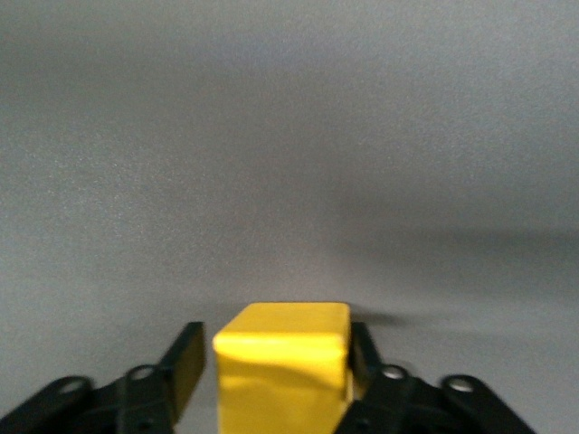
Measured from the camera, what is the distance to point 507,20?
0.166 meters

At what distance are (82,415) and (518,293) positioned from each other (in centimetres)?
18.8

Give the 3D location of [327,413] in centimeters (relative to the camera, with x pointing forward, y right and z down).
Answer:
(12.2, 1.3, 6.9)

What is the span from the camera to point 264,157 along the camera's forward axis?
17.1 cm

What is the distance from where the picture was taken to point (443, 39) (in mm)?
167

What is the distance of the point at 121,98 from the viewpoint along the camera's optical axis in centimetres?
17.1

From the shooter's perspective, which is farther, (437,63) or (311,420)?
(437,63)

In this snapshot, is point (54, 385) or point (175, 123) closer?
point (54, 385)

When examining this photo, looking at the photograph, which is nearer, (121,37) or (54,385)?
(54,385)

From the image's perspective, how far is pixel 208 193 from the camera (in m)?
0.172

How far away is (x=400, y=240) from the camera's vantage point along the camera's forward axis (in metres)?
0.171

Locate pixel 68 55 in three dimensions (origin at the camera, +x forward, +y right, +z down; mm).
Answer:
(171, -110, -80)

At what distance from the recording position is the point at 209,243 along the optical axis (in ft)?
0.568

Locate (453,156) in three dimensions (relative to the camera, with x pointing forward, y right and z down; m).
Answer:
(0.169, 0.079, -0.030)

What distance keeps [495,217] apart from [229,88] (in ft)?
0.474

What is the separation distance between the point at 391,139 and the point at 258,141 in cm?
6.5

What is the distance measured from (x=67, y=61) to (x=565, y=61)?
24.2 centimetres

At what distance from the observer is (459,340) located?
0.568 ft

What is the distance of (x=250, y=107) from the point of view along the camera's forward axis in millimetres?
170

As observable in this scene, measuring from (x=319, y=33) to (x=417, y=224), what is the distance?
0.104m

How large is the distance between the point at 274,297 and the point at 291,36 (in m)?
0.127
